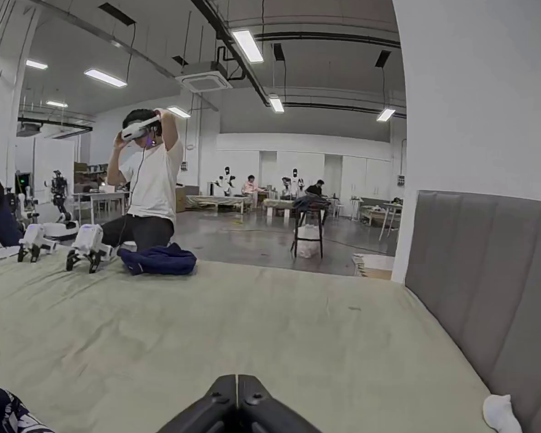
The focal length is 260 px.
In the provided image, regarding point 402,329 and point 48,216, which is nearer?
point 402,329

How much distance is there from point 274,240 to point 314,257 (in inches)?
43.54

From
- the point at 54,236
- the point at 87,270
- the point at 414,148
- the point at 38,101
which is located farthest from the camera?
the point at 38,101

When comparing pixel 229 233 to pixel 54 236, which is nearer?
pixel 54 236

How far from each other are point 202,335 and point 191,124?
33.130 feet

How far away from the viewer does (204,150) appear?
9.39 metres

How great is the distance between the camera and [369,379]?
1.302 ft

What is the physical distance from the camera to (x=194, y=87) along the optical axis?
5731mm

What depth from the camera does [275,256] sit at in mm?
3196

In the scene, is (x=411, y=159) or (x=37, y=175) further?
(x=37, y=175)

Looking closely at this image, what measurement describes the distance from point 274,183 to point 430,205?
8.37m

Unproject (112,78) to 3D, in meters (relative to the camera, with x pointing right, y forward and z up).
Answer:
(-3.464, 4.795, 3.399)

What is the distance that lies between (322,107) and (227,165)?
156.01 inches

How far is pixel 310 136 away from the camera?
891.4cm

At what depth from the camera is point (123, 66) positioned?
7.15 meters

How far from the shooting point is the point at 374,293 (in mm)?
847

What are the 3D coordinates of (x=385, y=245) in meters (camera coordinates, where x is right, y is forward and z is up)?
(2.172, 4.623, -0.475)

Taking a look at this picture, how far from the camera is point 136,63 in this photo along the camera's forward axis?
717.1cm

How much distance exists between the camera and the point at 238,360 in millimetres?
434

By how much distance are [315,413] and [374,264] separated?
9.852ft

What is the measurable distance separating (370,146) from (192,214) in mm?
6450

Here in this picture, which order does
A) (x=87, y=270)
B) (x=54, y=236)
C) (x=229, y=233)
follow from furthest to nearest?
(x=229, y=233) > (x=54, y=236) > (x=87, y=270)

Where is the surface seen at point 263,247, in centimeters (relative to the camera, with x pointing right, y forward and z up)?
(-10.1, 363.8, -43.8)
